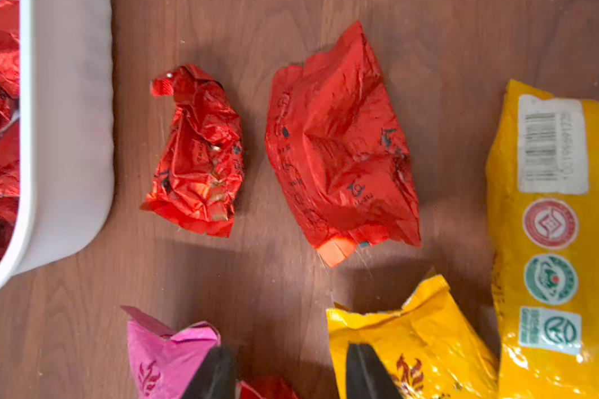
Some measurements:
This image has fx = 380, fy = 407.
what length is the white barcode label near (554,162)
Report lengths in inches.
~1.5 in

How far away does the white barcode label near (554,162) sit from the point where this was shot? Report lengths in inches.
~6.2 in

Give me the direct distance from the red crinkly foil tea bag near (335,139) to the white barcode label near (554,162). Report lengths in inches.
~3.8 in

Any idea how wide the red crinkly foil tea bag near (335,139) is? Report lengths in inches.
~2.7 in

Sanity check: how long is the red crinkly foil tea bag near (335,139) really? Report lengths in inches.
~3.9 in

